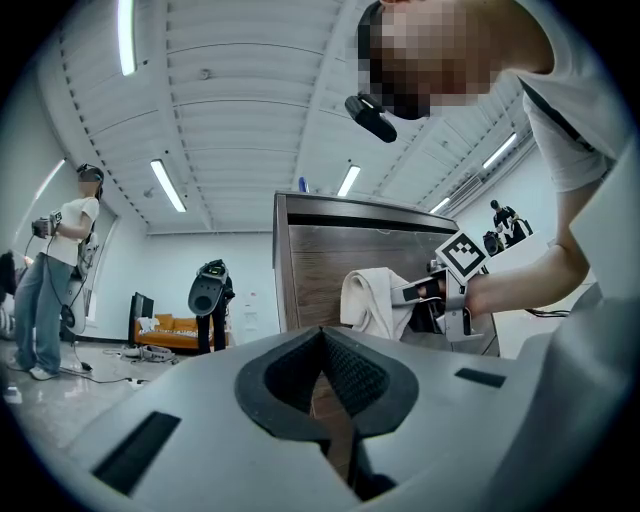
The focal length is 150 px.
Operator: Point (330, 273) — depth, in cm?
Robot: 27.5
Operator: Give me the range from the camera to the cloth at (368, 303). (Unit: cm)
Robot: 20.9
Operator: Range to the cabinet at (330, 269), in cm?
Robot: 27.8
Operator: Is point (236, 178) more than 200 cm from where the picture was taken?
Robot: yes
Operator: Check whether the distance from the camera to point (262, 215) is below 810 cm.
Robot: yes
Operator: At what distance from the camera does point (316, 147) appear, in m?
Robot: 2.190
